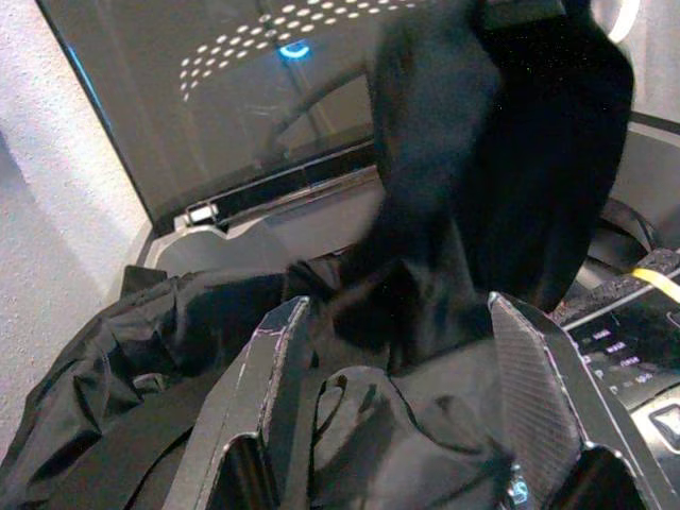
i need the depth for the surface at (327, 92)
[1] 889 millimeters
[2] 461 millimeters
[2]
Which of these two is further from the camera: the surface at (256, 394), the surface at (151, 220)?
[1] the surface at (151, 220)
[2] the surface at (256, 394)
[1]
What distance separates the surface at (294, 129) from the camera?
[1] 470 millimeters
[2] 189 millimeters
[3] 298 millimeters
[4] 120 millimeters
[1]
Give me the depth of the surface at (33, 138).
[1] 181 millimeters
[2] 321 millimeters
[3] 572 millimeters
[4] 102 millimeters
[3]
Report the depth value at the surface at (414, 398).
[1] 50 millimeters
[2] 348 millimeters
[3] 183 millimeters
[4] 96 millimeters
[3]
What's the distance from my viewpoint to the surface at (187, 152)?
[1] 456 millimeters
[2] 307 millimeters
[1]
